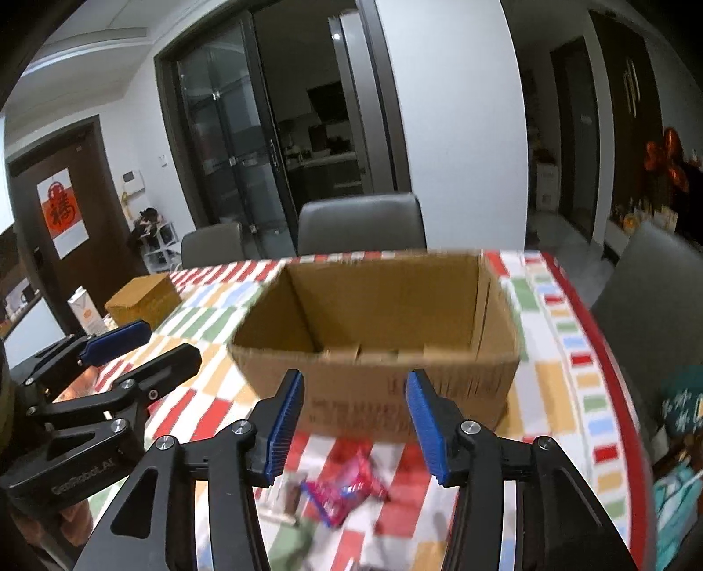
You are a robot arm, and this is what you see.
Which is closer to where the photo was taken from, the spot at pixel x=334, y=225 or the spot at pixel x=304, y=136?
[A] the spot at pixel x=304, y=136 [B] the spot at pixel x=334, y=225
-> [B]
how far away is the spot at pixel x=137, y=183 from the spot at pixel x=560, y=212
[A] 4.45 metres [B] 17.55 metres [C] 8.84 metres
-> [A]
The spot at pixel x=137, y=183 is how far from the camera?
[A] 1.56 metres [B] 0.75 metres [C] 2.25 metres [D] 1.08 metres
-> [A]
